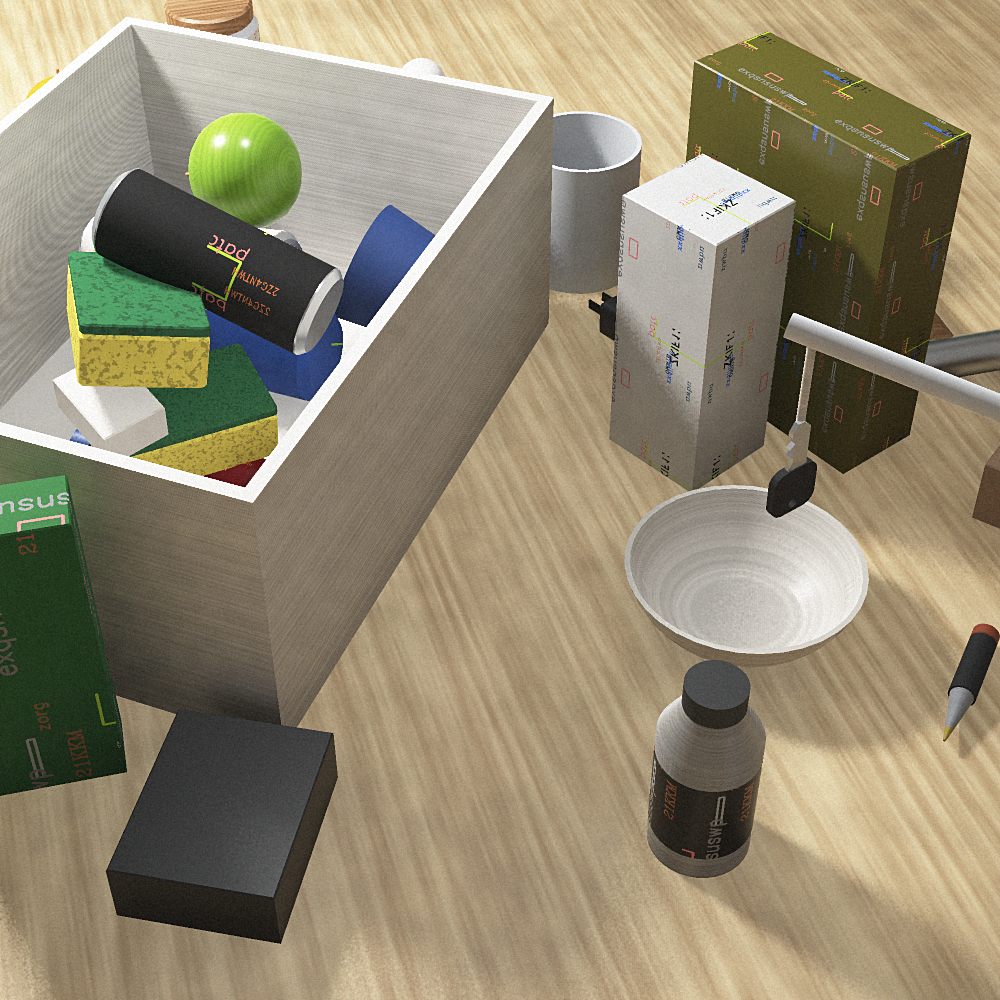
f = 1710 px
The estimated distance from the key at pixel (794,476) to the box at pixel (845,224) is 43.2 centimeters.
The camera is separated from the box at pixel (845,224) by 95.2 centimeters.
The estimated depth of the bottle at pixel (706,773) from the camera is 77.4 centimeters.
